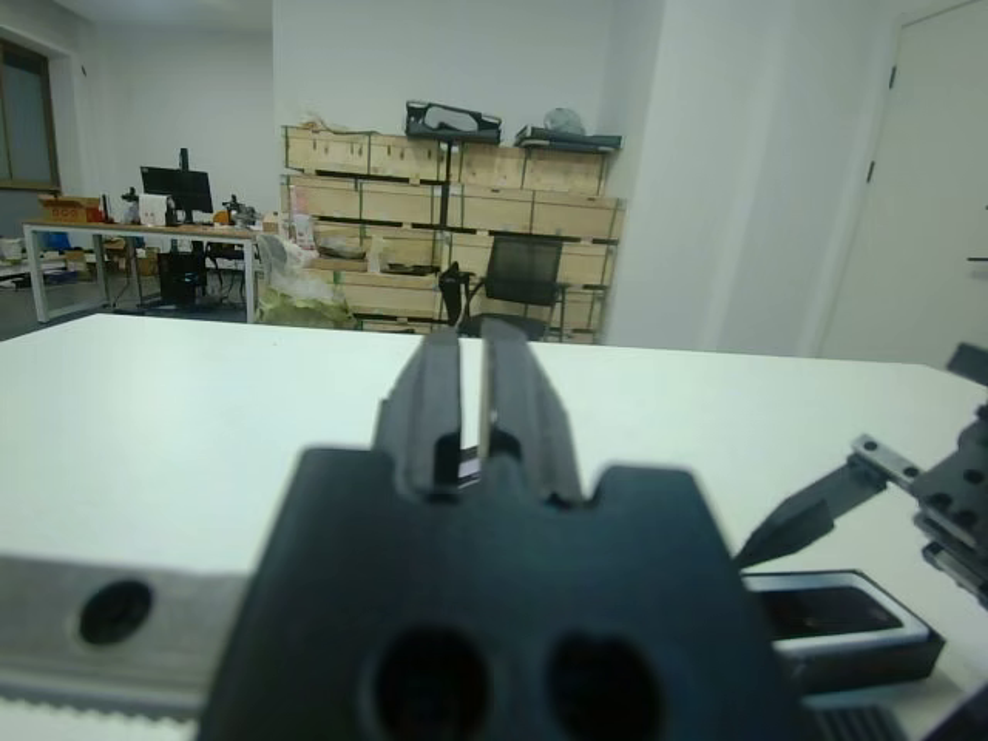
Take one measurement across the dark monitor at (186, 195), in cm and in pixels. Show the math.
True size ≈ 46.9 cm
Edge pixels: (145, 192), (210, 197)
Size in the image = √((210 − 145)² + (197 − 192)²) = 65 px
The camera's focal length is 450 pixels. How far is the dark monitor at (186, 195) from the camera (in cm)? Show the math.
Distance from the camera = focal length × true size / size in the image = 450 × 46.9 / 65 = 324.7 cm
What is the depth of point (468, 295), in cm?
275.3
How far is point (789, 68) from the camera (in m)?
2.261
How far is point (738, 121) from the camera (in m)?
2.368
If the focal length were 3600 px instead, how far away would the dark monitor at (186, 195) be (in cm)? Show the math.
Distance from the camera = focal length × true size / size in the image = 3600 × 46.9 / 65 = 2597.5 cm
